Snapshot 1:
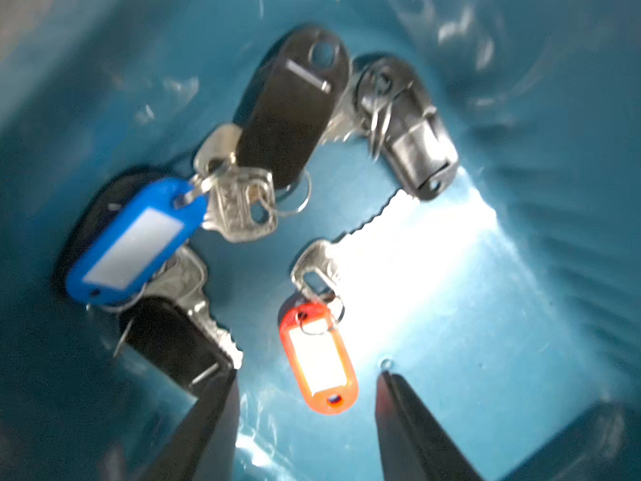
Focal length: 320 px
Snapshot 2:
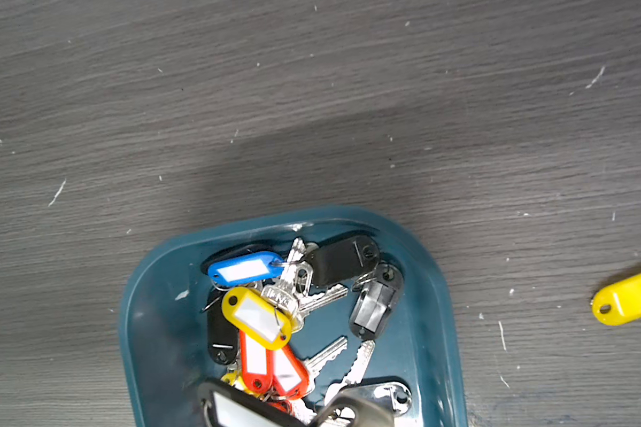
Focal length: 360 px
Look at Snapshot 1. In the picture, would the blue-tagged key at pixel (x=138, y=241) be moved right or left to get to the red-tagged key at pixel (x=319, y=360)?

Right.

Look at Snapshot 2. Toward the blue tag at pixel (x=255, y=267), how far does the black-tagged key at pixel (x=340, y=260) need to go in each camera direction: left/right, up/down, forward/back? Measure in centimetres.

4.9cm left, then 0.4cm down, then 0.8cm forward.

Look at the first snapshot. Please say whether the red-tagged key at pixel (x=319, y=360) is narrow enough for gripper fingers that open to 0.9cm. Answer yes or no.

No.

